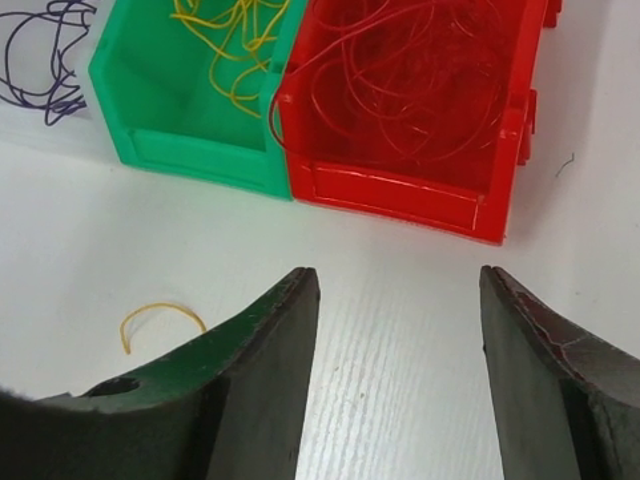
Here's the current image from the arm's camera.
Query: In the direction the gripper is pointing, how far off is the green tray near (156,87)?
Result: Around 20.5 centimeters to go.
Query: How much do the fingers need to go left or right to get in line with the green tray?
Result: 15.2 centimeters left to line up with the green tray.
